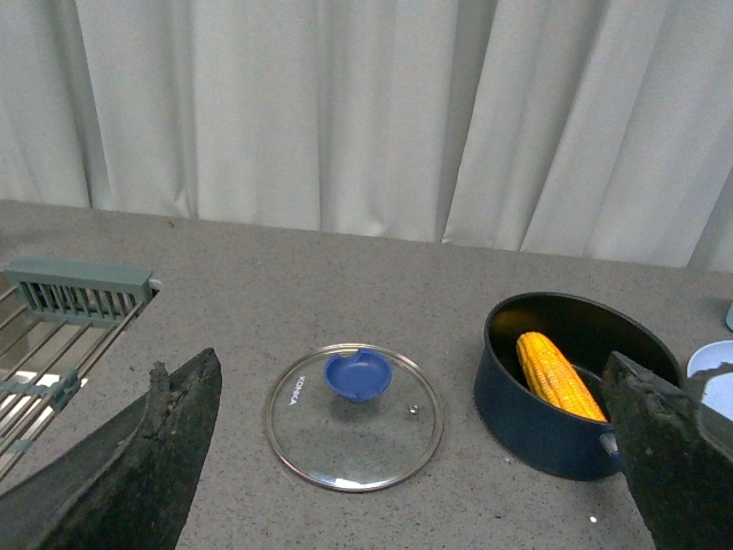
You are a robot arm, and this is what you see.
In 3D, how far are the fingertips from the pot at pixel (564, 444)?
roughly 0.326 metres
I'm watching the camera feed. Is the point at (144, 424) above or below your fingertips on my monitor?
below
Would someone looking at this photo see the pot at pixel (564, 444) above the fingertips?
no
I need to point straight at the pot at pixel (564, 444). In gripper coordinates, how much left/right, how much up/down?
right: 0.151 metres, then down: 0.231 metres
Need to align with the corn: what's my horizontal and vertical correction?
right: 0.161 metres, then down: 0.218 metres
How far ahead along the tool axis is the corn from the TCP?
roughly 0.235 metres
